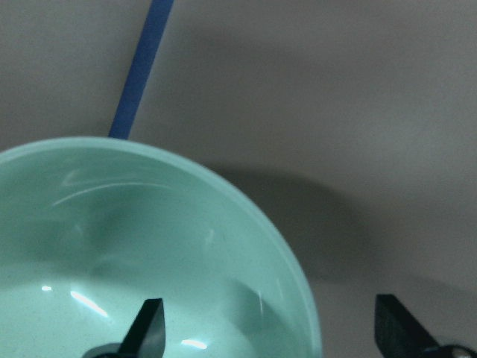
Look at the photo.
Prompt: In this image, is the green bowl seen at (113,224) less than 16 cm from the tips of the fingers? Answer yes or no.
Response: Yes.

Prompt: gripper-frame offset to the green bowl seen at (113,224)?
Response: Left by 8.0 cm; up by 3.1 cm; forward by 2.7 cm.

